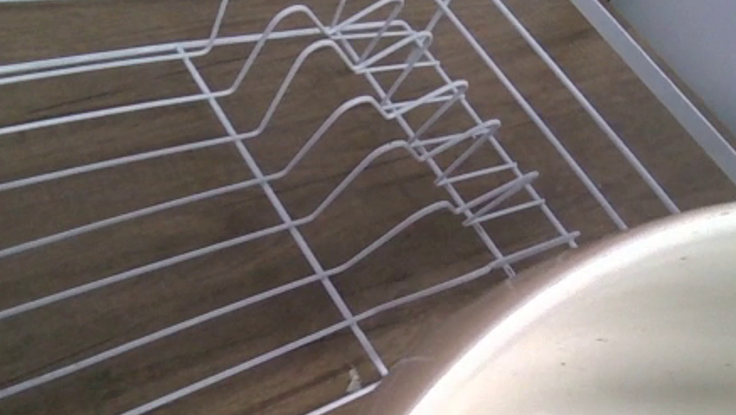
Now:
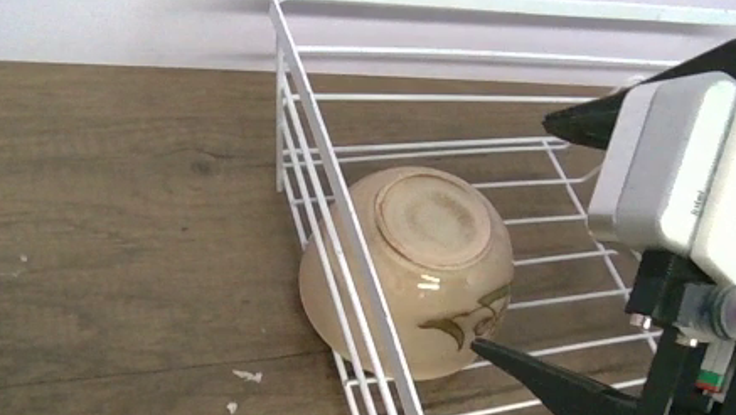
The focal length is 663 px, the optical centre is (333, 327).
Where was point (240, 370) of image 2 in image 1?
out of view
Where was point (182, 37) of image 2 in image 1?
out of view
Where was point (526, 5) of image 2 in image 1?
out of view
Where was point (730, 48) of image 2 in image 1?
moved
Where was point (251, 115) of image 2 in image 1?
out of view
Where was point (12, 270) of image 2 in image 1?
out of view
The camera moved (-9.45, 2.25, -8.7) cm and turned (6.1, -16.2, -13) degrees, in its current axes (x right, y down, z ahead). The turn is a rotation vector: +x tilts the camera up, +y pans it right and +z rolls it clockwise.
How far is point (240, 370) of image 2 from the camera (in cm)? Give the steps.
Match in image 1: out of view, so can't triangulate
Estimated depth ≈ 34.1 cm
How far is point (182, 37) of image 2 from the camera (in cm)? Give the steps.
Match in image 1: out of view, so can't triangulate
Estimated depth ≈ 43.0 cm
